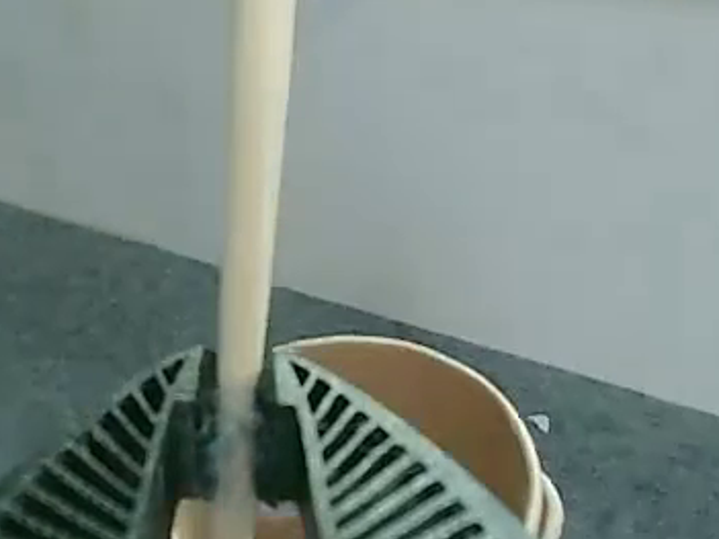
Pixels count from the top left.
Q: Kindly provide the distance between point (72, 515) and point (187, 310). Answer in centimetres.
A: 45.7 centimetres.
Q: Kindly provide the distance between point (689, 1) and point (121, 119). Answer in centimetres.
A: 34.1 centimetres.
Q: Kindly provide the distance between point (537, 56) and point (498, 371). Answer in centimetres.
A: 17.1 centimetres.
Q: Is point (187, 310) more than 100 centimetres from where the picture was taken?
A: No.
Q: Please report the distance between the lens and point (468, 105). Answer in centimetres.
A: 46.6 centimetres.
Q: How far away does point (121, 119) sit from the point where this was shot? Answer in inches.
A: 22.5 inches.
